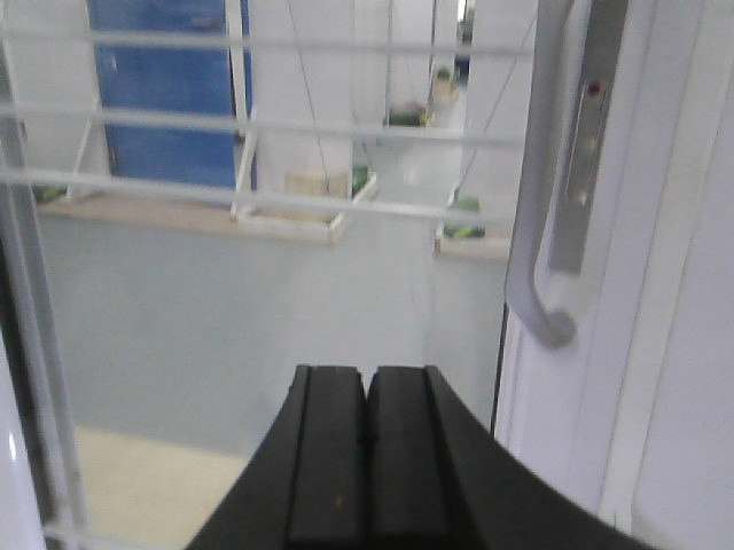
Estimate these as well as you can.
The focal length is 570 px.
In the depth comparison of the spot at 458,391 and the spot at 654,242, the closer one is the spot at 654,242.
Seen from the camera, the spot at 57,227 lies further off than the spot at 632,448 by about 10.3 centimeters.
Of the spot at 516,311 and the spot at 486,461, the one with the larger depth is the spot at 516,311.
